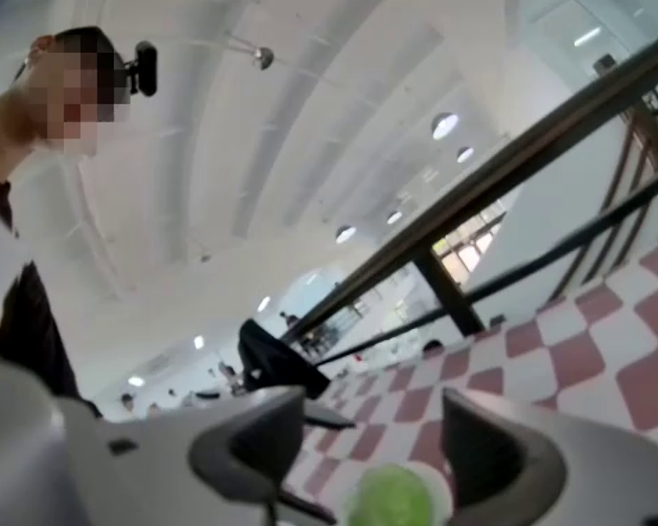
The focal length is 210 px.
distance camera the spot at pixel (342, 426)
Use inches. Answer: Somewhere near 7.1 inches.
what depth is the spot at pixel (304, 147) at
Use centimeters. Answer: Depth: 383.3 centimeters.
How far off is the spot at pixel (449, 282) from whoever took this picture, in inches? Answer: It's about 17.8 inches away.
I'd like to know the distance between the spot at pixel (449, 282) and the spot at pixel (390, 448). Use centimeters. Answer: About 38.4 centimeters.
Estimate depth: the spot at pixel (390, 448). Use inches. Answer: Roughly 9.4 inches.
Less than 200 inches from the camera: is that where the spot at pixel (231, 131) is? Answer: Yep
